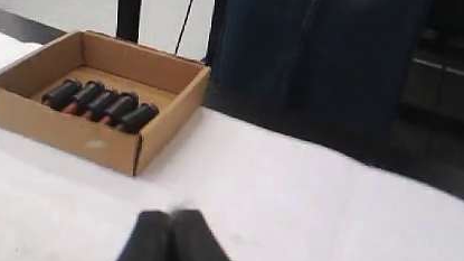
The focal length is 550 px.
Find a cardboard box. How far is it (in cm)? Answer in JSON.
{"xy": [72, 128], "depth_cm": 44.9}
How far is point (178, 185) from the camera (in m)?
0.44
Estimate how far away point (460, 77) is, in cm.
225.8
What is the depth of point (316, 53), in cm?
104.2
